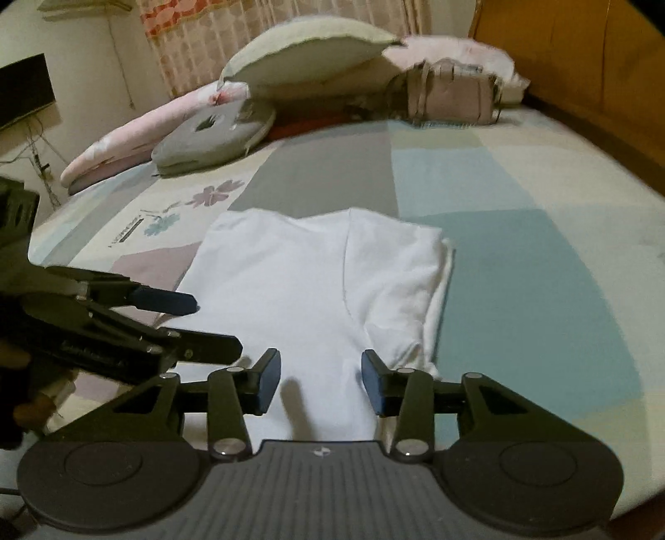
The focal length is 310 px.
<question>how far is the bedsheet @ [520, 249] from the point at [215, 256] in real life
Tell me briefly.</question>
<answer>Just about 28.6 centimeters.</answer>
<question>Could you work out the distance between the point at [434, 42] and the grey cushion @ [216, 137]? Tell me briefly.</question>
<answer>Estimated: 67.7 centimeters.</answer>
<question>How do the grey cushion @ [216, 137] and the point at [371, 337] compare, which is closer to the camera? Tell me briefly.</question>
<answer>Should be the point at [371, 337].</answer>
